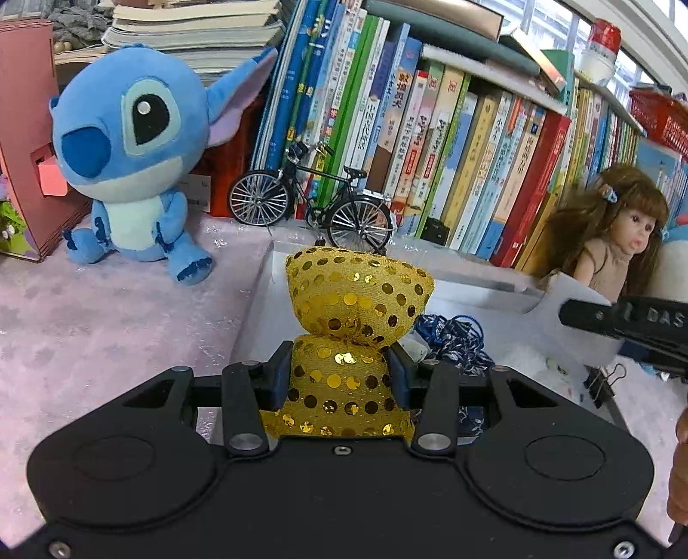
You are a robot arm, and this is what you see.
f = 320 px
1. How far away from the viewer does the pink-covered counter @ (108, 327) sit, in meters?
0.184 m
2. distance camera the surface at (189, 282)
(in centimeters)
24.1 cm
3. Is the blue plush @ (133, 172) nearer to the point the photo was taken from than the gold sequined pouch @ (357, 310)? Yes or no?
No
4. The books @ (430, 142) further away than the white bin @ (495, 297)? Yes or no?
Yes
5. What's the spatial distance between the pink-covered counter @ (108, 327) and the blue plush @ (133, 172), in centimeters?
11.1 cm
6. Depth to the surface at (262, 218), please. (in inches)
13.2 in
